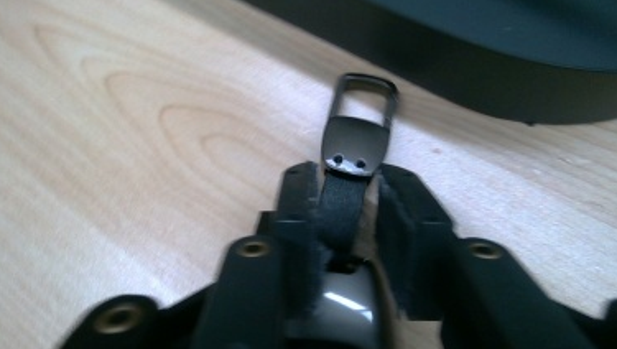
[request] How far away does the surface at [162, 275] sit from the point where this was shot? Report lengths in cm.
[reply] The surface at [162, 275] sits about 12 cm away.
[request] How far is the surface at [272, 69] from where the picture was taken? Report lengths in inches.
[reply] Approximately 5 in.
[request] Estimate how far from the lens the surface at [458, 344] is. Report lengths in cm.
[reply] The surface at [458, 344] sits about 6 cm away.
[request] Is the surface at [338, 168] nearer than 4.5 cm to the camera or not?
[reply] Nope
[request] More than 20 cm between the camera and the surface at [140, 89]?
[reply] Nope
